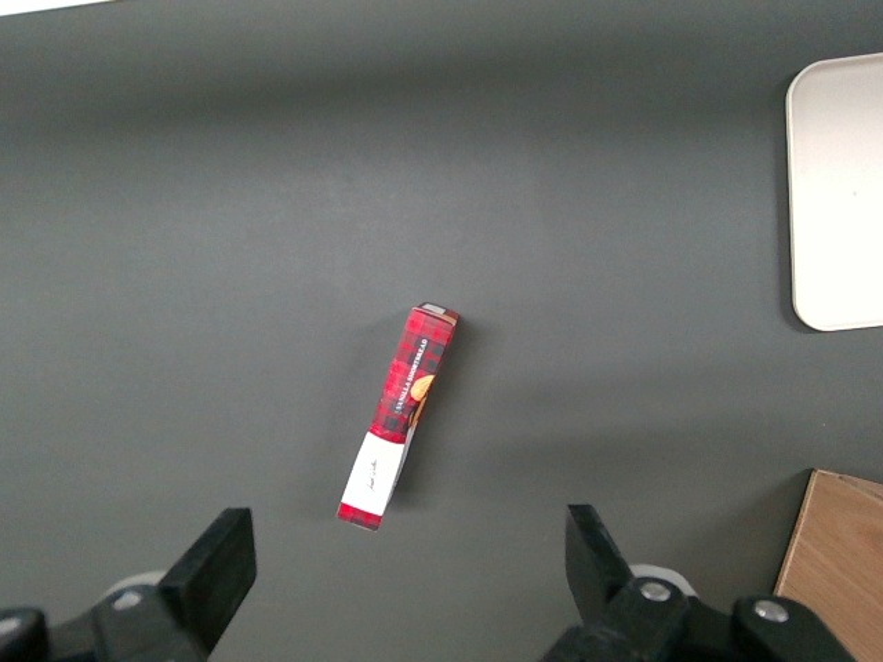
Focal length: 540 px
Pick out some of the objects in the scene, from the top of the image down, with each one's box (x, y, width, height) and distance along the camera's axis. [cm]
1. white plastic tray: [786, 54, 97, 277], 52.2 cm
2. red plaid box: [338, 303, 121, 227], 47.8 cm

